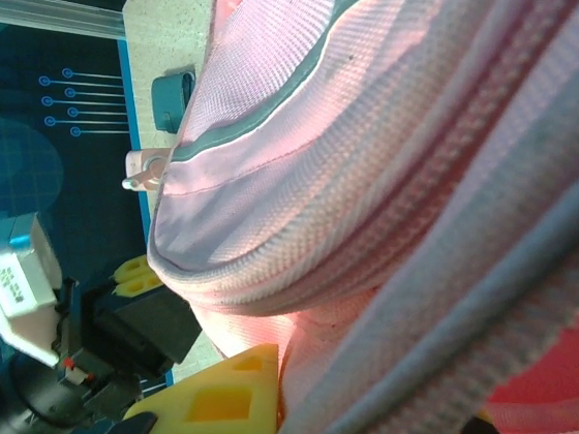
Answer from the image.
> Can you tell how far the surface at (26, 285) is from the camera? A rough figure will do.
0.20 meters
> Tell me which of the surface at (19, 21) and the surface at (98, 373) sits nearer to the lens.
the surface at (98, 373)
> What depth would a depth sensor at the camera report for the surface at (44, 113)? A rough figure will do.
0.73 meters
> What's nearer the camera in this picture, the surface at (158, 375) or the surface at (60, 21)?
the surface at (158, 375)
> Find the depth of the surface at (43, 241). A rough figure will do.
0.22 meters
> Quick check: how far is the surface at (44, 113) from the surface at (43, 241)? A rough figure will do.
0.63 meters
